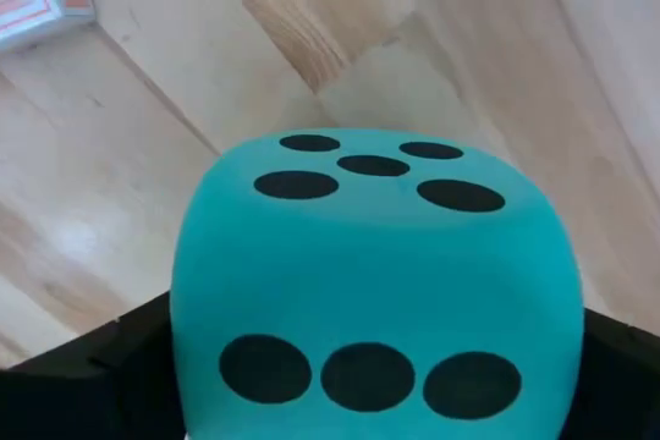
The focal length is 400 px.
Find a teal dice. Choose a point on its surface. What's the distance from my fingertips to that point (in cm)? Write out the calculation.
Where the fingertips would meet: at (359, 289), depth ≈ 10.9 cm
Teal dice: at (378, 306), depth ≈ 6.2 cm
Ahead = object depth - fingertip depth = 6.2 - 10.9 = -4.7 cm
Right of the fingertips ≈ -0.2 cm
Down from the fingertips ≈ -0.5 cm
Distance = √(ahead² + right² + down²) = √((-4.7)² + (-0.2)² + (-0.5)²) = 4.7 cm
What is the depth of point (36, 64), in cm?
14.4
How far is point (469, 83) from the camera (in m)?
0.136
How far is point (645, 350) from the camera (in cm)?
6.5
